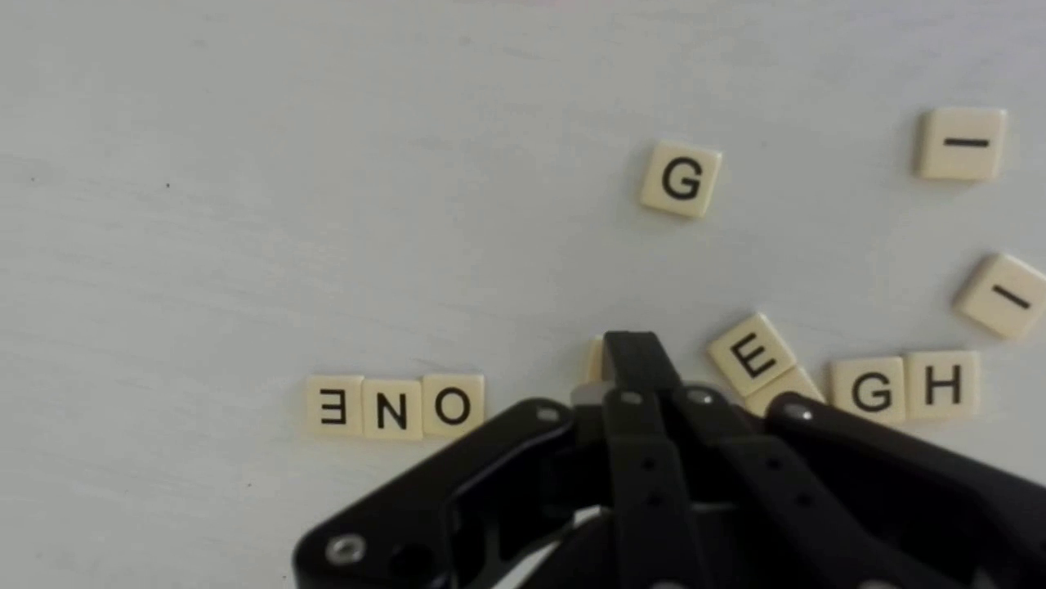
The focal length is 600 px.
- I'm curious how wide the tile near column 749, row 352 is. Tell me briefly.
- Approximately 0.8 inches.
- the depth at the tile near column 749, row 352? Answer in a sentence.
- It's about 6.9 inches away.
